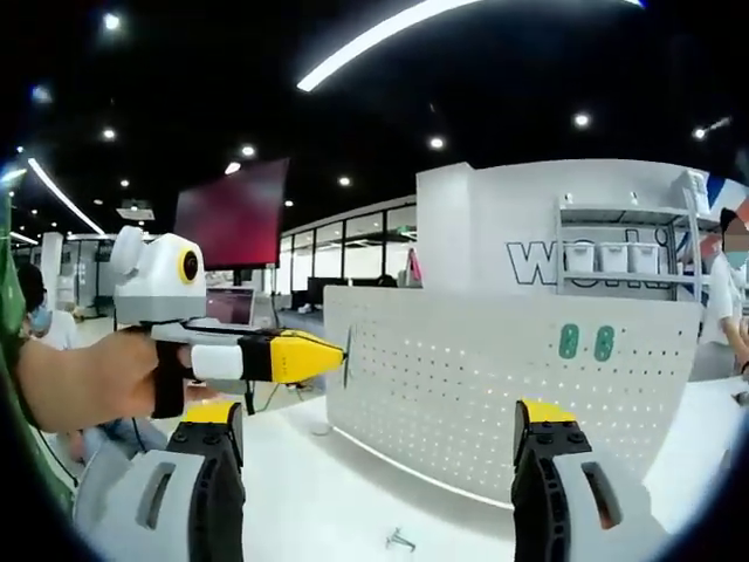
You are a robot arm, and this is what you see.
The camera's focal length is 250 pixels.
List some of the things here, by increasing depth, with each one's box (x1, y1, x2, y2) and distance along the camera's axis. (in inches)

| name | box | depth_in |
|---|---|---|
| green plastic pegboard piece | [558, 324, 579, 359] | 9.4 |
| white perforated pegboard | [324, 287, 700, 505] | 14.7 |
| large display screen | [174, 159, 289, 269] | 26.8 |
| computer monitor | [206, 287, 255, 325] | 31.5 |
| white storage bin | [564, 242, 595, 273] | 59.3 |
| computer monitor | [307, 277, 348, 306] | 117.4 |

